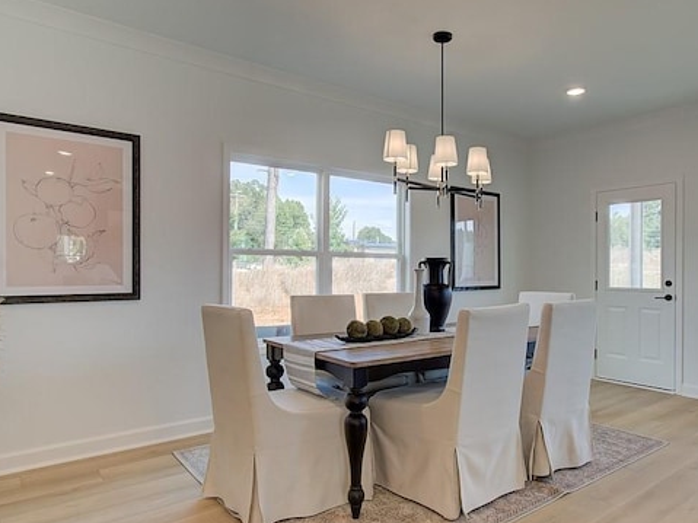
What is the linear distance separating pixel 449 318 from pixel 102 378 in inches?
112

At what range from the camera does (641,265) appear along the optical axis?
484 centimetres

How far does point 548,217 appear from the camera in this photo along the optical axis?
18.8 ft

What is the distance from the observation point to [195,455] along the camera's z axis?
323 cm

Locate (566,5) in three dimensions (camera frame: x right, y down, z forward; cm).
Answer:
(123, -145, 283)

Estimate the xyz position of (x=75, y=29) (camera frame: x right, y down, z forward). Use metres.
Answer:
(-1.63, -1.39, 3.25)

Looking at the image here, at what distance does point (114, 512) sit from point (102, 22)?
2.79 meters

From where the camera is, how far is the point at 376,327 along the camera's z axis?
2945mm

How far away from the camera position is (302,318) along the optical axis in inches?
134

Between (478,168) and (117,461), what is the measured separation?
280 cm

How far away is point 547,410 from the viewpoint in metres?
2.71

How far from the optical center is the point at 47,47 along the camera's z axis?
3194 millimetres

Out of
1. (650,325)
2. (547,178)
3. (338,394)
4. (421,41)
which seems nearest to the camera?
(338,394)

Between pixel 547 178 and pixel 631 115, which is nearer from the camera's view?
pixel 631 115

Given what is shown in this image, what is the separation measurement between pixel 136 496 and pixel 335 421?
112 cm

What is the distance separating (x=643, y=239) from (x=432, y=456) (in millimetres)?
3687

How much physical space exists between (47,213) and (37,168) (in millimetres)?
262

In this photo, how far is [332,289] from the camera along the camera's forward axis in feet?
14.4

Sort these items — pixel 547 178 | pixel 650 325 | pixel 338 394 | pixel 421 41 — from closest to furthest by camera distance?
pixel 338 394, pixel 421 41, pixel 650 325, pixel 547 178

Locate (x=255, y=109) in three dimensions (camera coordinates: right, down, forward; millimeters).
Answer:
(-690, -1137, 3949)

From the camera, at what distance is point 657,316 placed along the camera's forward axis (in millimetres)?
4683

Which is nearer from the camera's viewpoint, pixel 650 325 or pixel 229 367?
pixel 229 367
